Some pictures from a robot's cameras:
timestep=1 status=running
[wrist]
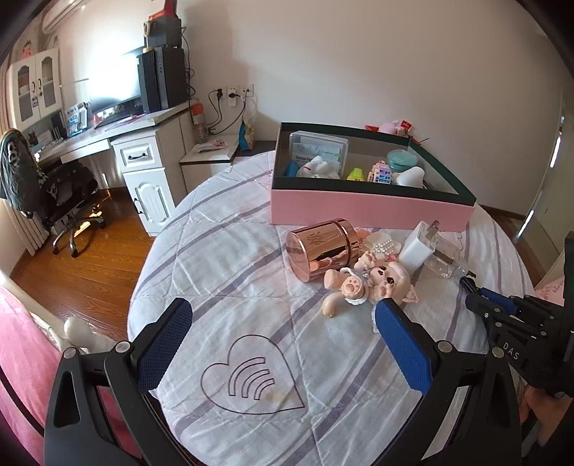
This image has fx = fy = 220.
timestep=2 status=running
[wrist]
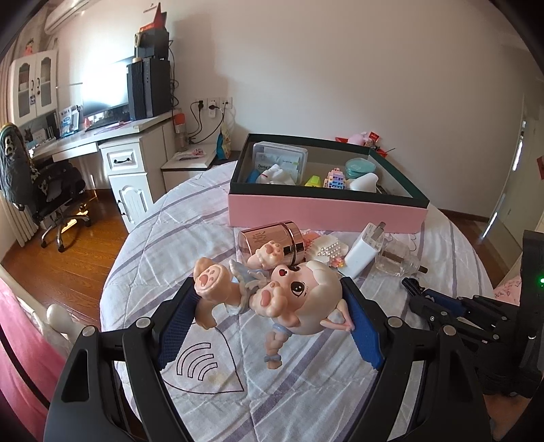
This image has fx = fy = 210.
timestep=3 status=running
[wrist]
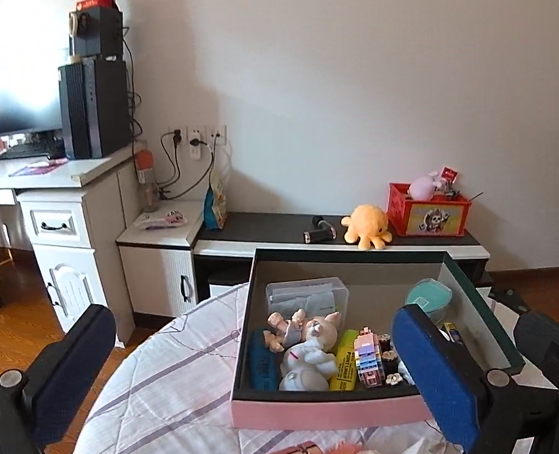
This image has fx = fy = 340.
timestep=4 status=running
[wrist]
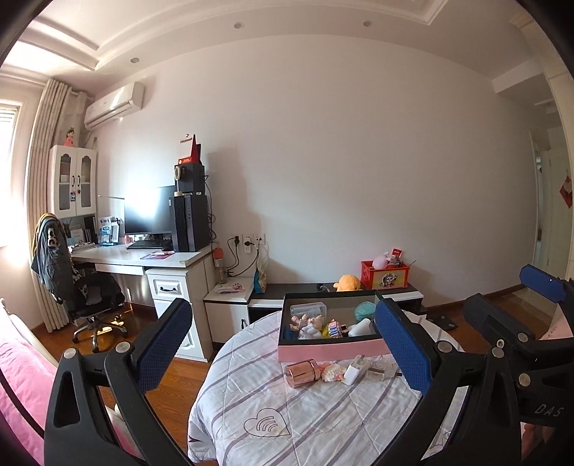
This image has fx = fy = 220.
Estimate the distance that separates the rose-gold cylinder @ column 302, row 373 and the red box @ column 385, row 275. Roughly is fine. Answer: The distance is about 1284 millimetres.
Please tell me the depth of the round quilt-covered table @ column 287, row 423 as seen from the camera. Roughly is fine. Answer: About 246 millimetres from the camera.
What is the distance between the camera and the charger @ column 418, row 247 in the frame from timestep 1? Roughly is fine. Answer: 169 millimetres from the camera.
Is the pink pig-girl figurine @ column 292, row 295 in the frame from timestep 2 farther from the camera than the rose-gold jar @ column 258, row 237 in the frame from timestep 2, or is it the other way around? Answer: That's the rose-gold jar.
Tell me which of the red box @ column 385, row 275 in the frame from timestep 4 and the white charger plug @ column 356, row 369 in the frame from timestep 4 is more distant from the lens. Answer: It's the red box.
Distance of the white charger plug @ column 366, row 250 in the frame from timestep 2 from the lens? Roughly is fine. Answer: Estimated at 180 millimetres.
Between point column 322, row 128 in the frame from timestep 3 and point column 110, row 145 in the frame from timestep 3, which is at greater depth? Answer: I think point column 322, row 128 in the frame from timestep 3.
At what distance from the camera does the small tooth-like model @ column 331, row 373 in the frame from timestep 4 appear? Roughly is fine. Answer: 337 millimetres, roughly.
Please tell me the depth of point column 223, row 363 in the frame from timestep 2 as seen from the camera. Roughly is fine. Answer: Close to 126 millimetres.
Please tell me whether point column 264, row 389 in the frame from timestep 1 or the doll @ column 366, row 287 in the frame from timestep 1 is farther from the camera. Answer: It would be the doll @ column 366, row 287 in the frame from timestep 1.
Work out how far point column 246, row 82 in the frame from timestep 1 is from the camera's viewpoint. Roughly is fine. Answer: The depth is 1097 millimetres.
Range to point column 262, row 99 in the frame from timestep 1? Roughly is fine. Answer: The depth is 1173 millimetres.
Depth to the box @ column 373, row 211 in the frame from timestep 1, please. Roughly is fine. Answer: The box @ column 373, row 211 in the frame from timestep 1 sits about 234 millimetres away.
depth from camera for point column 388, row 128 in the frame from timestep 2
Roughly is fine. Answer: Around 1268 millimetres.
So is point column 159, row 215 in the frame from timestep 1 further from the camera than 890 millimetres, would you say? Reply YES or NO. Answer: YES
